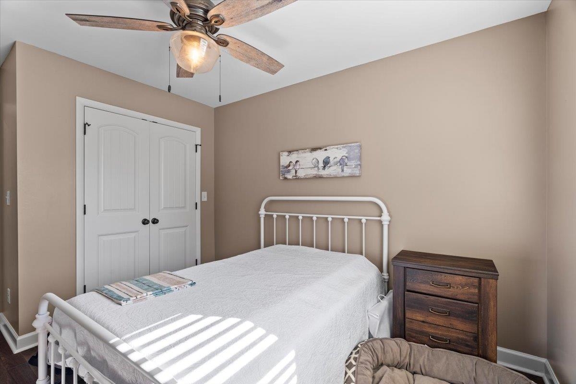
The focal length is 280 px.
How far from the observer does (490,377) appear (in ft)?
4.60

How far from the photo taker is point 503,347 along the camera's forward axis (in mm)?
1923

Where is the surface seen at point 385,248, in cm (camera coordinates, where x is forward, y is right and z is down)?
(227, 79, 46)

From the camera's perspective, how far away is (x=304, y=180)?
283 cm

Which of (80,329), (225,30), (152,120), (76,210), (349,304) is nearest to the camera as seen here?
(80,329)

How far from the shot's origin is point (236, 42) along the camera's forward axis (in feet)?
5.03

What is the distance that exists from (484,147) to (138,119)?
3071 mm

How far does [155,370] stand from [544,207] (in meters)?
2.28

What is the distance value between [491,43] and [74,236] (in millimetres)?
3585

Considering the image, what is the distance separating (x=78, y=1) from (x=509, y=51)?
9.15 feet

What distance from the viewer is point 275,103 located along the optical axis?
3.06 m

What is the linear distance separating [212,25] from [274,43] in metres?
0.86

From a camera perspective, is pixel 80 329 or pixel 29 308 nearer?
pixel 80 329

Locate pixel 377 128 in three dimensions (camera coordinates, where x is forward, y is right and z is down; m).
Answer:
(2.40, 0.77, -0.54)

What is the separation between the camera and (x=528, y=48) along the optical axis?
72.4 inches

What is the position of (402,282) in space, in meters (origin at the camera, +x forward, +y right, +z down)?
(1.77, 0.73, 0.57)

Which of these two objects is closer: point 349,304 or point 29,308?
point 349,304

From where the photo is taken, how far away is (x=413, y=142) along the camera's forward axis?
223 cm

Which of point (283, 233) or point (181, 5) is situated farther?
point (283, 233)

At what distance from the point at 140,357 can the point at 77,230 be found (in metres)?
2.09

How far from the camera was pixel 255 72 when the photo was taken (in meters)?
2.61

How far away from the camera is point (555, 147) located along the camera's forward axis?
1633mm

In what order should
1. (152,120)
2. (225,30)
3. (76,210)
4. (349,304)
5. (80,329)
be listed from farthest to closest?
(152,120) > (76,210) > (225,30) > (349,304) > (80,329)
